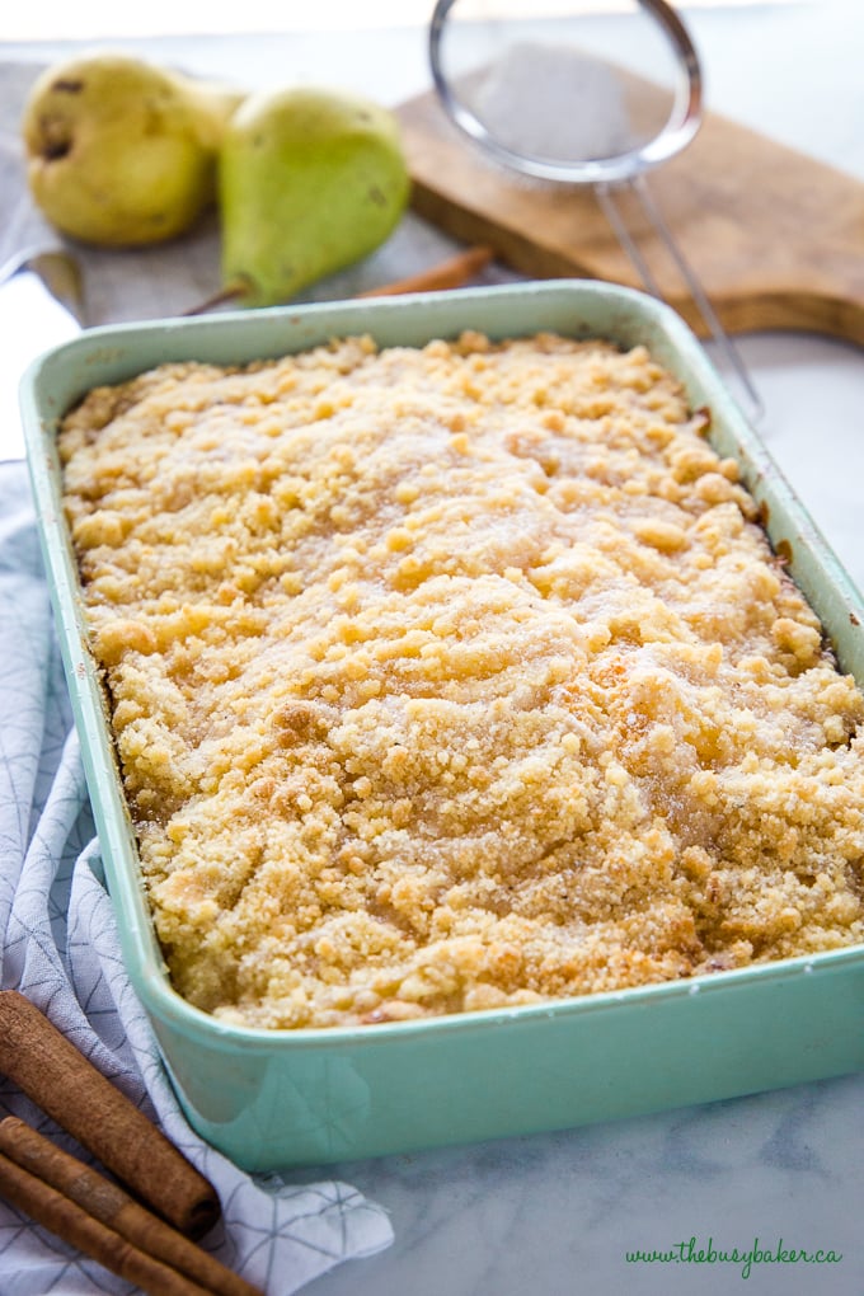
Query: I need the width of the sieve handle. Spell it out.
Result: nineteen millimetres
Query: width of the green pear seen at [123, 148]? Spell it out.
Result: seventy-five millimetres
Query: How far off is the green pear seen at [123, 148] from whoever took this picture? Spell it out.
Result: seven hundred seventy-six millimetres
Query: How far off is the cinnamon stick seen at [438, 275] from the green pear seen at [123, 148]? Spell it out.
Result: one hundred thirty-four millimetres
